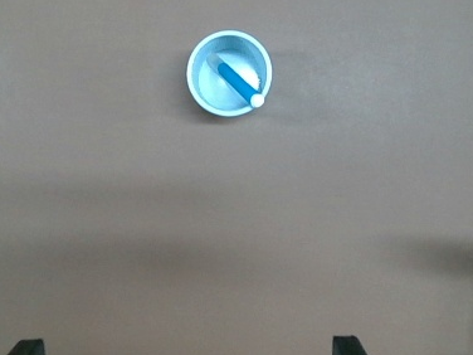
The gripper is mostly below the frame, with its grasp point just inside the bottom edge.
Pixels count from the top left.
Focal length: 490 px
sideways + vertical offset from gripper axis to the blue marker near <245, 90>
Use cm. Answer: 3.9 centimeters to the right, 10.3 centimeters up
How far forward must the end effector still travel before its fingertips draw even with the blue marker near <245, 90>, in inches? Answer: about 14.4 inches
